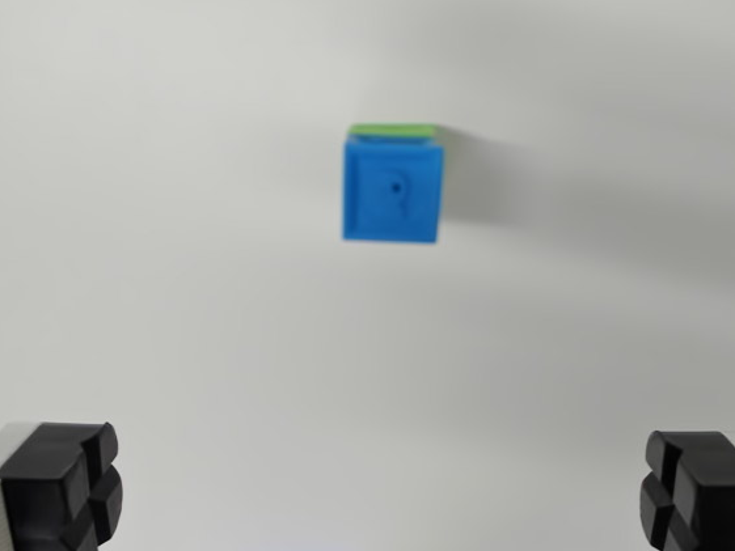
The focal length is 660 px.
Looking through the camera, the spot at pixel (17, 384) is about 52cm away.
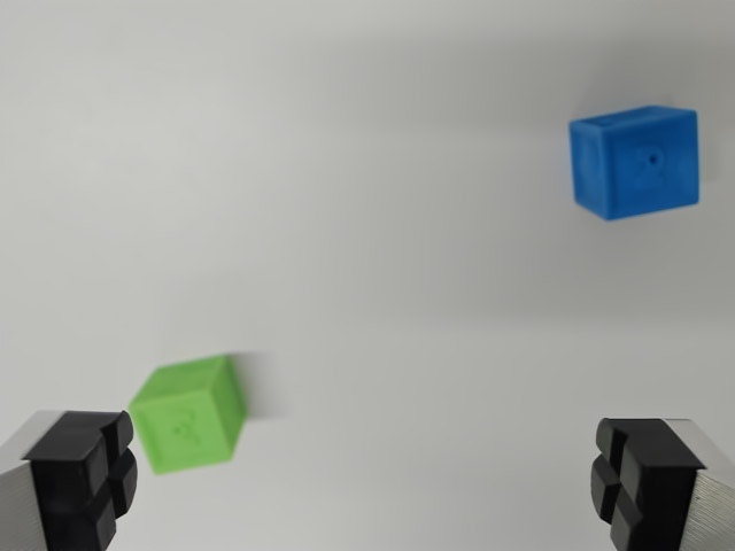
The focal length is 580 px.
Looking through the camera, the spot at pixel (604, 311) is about 42cm away.
